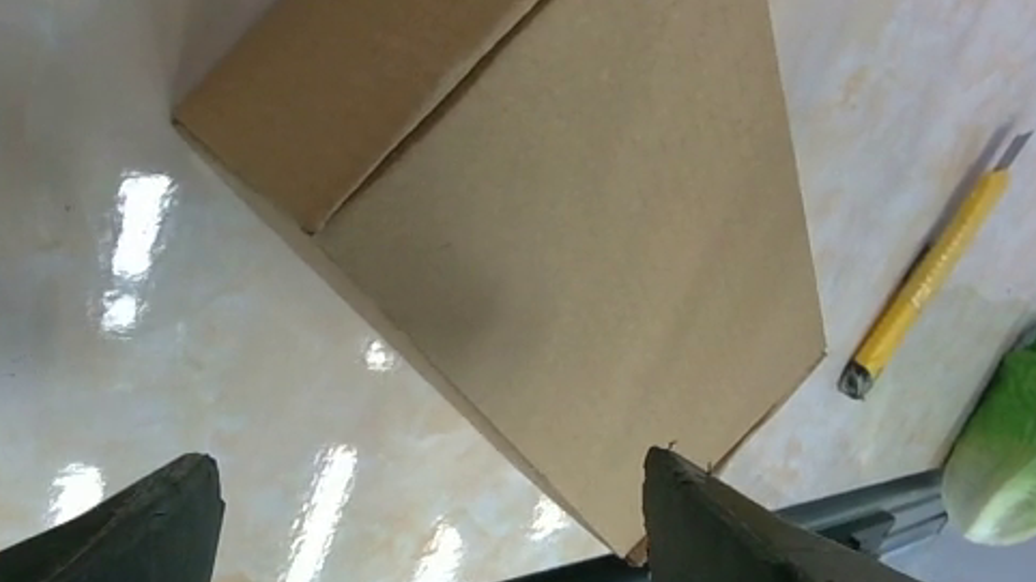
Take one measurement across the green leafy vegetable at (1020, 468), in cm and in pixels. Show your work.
Physical size ≈ 14.9 cm
Opposite edges: (1020, 348), (1020, 540)
Size in pixels = 540 - 348 = 192 px
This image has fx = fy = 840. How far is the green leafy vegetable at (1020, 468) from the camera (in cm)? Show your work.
Depth = focal length × physical size / size in pixels = 840 × 14.9 / 192 = 65.2 cm
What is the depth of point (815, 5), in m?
0.253
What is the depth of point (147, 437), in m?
0.187
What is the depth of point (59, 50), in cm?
13.6
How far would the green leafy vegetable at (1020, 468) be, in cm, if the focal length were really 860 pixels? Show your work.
Depth = focal length × physical size / size in pixels = 860 × 14.9 / 192 = 66.7 cm
